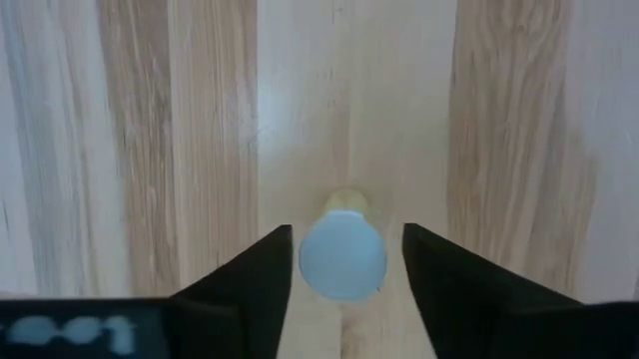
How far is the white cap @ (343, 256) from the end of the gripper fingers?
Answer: approx 12 mm
